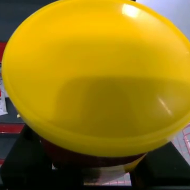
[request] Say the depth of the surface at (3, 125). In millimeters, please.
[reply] ~635mm.
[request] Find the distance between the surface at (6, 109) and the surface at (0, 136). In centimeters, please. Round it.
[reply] ~41cm.
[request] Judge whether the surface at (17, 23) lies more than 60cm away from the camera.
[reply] No.
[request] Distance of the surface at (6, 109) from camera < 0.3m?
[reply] No.
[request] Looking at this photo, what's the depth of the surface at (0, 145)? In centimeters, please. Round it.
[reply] ~94cm.
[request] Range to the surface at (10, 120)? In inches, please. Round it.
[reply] ~25in.
